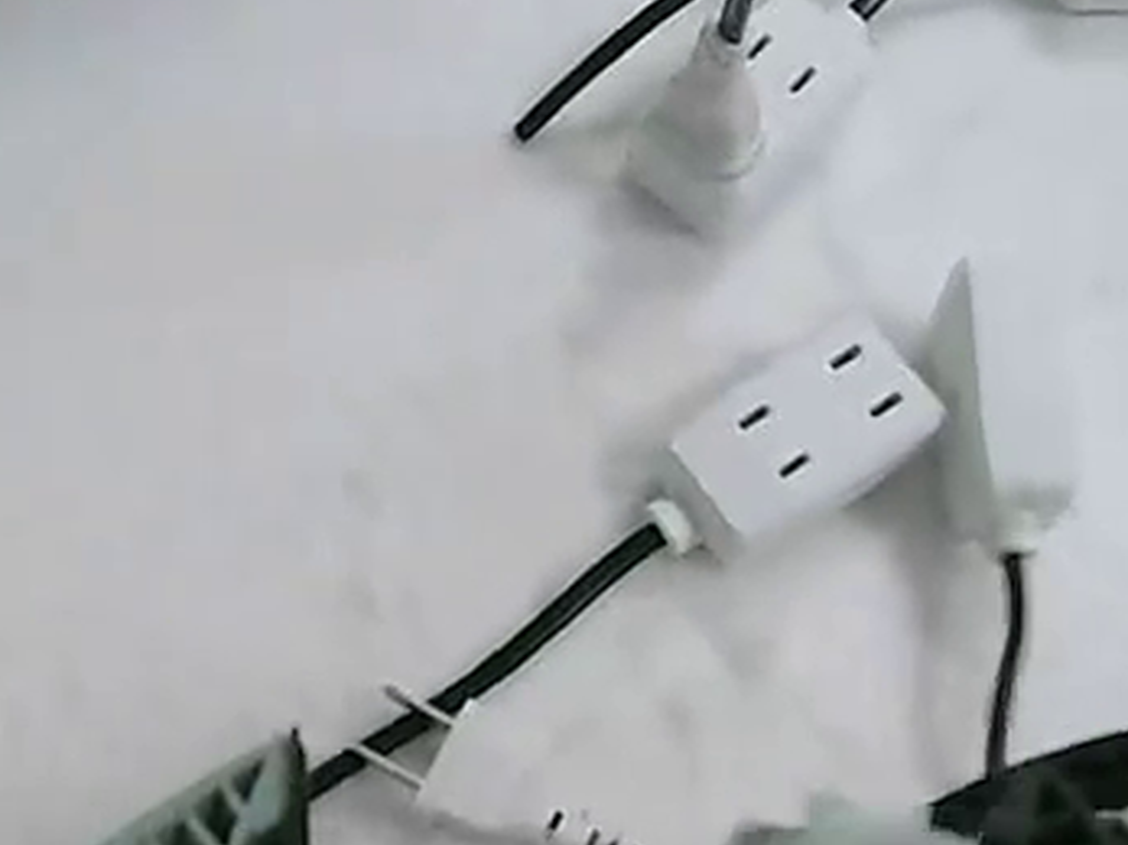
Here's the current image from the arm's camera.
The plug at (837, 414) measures 2.7 cm across.
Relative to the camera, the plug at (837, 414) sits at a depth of 26.3 cm.
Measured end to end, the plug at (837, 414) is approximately 4.6 cm.
